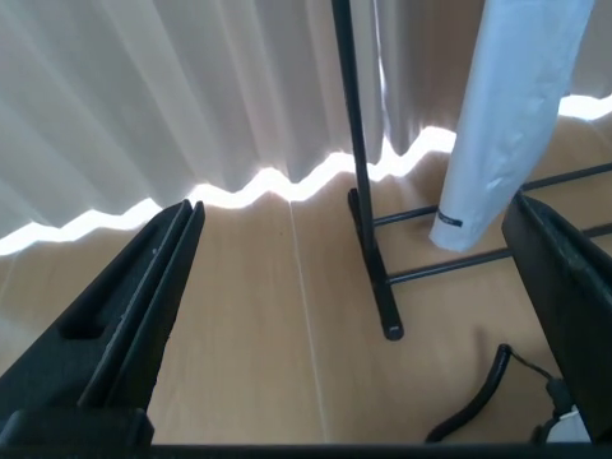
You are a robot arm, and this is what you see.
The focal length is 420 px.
[request] Taking depth into account, what's the distance between the point at (422,92) and the point at (256,415)? [cm]
[reply] 80.4 cm.
[request] What is the depth separation between the point at (528,253) and the point at (313,227), the farther of the two? [cm]
[reply] 89.0 cm.
[request] From the camera's point of view, which is nearer: the point at (460,427) or the point at (73,43)?
[reply] The point at (460,427).
[request] In the actual world, the point at (460,427) is how far from the point at (73,43)? [cm]
[reply] 100.1 cm.
